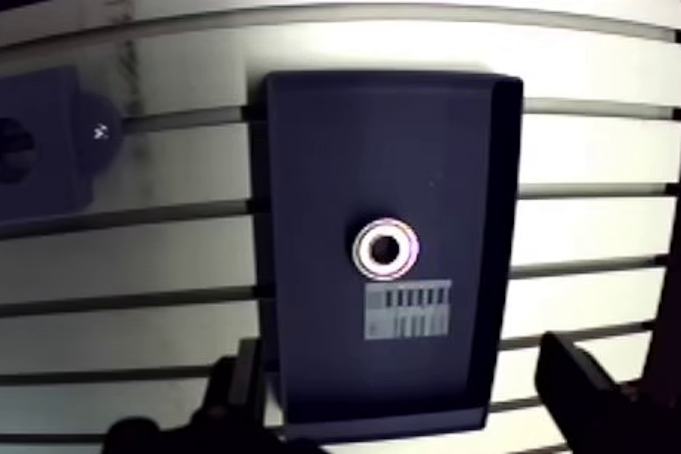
<question>Ignoring how they appear in the image, which is smaller: the dark blue shallow tray at pixel (316, 147) or the white barcode label at pixel (418, 311)?</question>
<answer>white barcode label</answer>
<question>In this image, would the dark blue housing at pixel (15, 145) be right or left of the white barcode label at pixel (418, 311)?</question>
<answer>left</answer>
<question>Relative position in the image: is the dark blue housing at pixel (15, 145) right or left of the dark blue shallow tray at pixel (316, 147)?</question>
<answer>left</answer>
